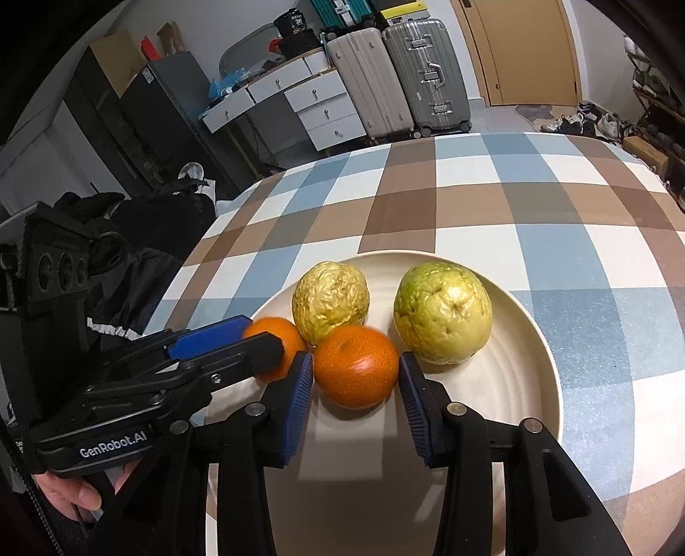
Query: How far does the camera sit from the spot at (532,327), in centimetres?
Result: about 10.1 centimetres
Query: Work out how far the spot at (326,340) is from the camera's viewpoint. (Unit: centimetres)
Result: about 12.3 centimetres
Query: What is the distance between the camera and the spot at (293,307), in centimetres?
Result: about 15.2 centimetres
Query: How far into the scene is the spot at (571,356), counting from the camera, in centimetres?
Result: about 10.6 centimetres
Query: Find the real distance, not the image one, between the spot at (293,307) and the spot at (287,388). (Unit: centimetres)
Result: about 6.7 centimetres
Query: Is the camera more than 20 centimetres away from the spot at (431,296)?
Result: no
